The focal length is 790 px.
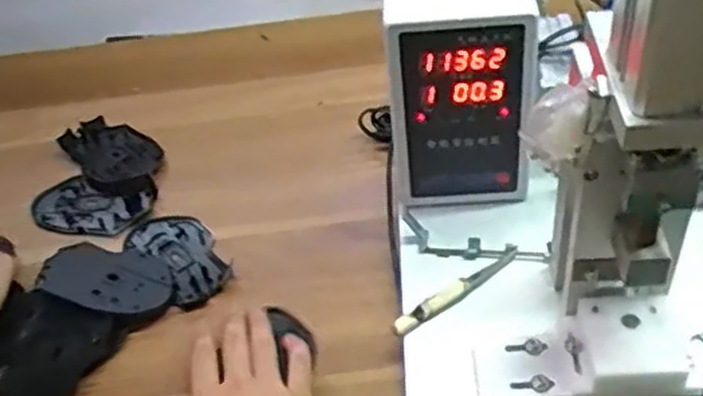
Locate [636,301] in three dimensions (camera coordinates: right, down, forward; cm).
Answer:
(18.8, 6.8, 51.4)

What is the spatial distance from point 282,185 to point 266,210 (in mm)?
34

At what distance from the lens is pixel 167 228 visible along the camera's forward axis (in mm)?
693

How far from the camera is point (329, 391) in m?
0.573

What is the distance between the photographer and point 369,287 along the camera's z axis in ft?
2.065

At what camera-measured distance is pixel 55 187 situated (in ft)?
2.435

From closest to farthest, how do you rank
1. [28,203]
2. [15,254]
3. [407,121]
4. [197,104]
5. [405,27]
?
1. [405,27]
2. [407,121]
3. [15,254]
4. [28,203]
5. [197,104]

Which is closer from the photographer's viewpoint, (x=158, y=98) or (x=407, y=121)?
(x=407, y=121)

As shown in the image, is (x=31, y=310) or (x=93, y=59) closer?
(x=31, y=310)

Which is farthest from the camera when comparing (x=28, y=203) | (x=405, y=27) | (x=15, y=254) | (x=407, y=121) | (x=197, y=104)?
(x=197, y=104)

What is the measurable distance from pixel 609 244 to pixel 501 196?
0.523ft

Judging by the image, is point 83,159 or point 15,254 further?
point 83,159

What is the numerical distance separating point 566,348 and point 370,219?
213 mm

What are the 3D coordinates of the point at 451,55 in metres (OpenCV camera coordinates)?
(0.071, -0.101, 0.562)

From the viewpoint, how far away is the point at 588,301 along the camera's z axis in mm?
525

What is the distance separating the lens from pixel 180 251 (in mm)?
675

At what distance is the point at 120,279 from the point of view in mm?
639

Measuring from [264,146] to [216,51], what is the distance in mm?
169

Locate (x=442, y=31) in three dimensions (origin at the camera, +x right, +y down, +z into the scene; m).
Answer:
(0.063, -0.116, 0.548)

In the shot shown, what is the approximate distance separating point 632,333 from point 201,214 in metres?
0.384

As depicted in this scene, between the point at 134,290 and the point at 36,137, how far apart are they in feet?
0.838

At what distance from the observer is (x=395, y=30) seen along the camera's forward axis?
548mm

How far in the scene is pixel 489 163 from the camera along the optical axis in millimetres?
621
